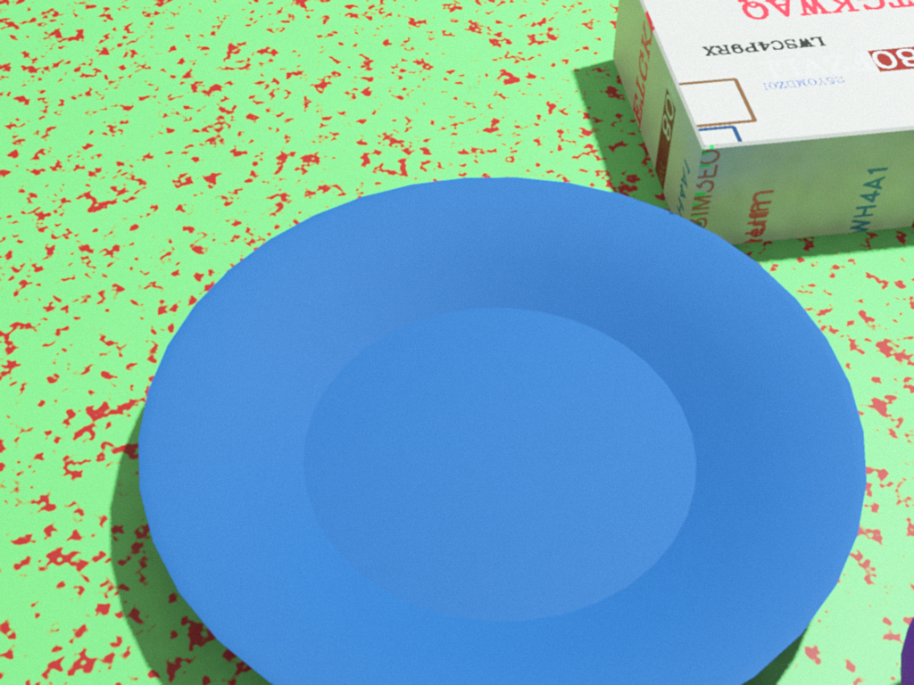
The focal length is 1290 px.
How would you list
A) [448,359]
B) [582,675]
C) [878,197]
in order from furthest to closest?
[878,197]
[448,359]
[582,675]

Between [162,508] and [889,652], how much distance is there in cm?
16.8

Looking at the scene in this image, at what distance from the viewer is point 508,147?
0.412 m

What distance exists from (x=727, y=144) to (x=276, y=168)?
0.464 ft

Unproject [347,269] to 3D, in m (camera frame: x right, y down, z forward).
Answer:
(-0.030, -0.020, 0.357)

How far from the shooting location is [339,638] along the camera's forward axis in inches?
11.04

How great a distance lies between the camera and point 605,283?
358mm

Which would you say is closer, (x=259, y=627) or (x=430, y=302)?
(x=259, y=627)

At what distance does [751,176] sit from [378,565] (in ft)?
0.502

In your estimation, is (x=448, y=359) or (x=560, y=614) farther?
(x=448, y=359)

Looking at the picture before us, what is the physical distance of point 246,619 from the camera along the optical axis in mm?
279

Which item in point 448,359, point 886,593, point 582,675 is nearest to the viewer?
point 582,675

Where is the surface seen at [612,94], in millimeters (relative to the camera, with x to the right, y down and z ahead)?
(52, -83, 431)

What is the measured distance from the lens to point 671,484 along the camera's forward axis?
31.8cm

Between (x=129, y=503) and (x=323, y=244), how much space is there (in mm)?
89

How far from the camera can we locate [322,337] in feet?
1.136

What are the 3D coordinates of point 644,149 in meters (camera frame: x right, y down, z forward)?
(0.060, -0.062, 0.412)

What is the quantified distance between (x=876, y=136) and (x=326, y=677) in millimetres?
211

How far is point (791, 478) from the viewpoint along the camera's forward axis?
30.8 centimetres

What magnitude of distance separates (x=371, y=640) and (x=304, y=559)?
0.028m

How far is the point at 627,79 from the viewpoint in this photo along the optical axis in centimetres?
42.7

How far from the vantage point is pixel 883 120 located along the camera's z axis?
1.175 feet

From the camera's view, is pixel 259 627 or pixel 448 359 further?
pixel 448 359
